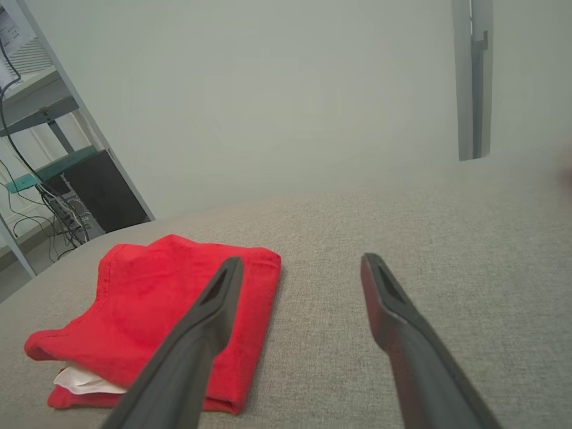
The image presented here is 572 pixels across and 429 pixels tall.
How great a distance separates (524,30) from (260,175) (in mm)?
651

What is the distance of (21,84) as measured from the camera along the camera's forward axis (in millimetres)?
908

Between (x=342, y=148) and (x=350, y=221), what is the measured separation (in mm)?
425

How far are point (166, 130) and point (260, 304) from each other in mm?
745

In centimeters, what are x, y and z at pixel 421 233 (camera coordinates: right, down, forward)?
(13.9, 2.0, 29.5)

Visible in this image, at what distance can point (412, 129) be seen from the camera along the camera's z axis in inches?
27.04

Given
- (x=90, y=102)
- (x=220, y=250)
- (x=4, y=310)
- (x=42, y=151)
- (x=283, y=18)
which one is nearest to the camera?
(x=220, y=250)

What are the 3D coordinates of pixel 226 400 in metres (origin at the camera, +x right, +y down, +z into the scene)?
(-0.042, 0.131, 0.198)

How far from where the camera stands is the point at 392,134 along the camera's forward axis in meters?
0.703

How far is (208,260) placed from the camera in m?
0.284

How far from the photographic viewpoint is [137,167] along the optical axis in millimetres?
948

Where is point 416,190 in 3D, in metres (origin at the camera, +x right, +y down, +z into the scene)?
(0.172, -0.031, 0.384)

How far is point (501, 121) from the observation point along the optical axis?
63.4 cm

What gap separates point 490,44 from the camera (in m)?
0.583

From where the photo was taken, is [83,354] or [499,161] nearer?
[83,354]

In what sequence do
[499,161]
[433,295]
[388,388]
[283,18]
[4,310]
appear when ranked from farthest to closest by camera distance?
[283,18] → [4,310] → [499,161] → [433,295] → [388,388]

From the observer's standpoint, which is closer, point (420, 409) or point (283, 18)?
point (420, 409)

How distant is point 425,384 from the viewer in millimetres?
59

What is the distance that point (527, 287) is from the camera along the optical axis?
204 millimetres

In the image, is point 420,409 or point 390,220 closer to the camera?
point 420,409

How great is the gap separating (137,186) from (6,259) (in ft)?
5.506

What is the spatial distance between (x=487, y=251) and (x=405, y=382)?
0.232 m

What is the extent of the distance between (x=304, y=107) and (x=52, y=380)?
2.227ft
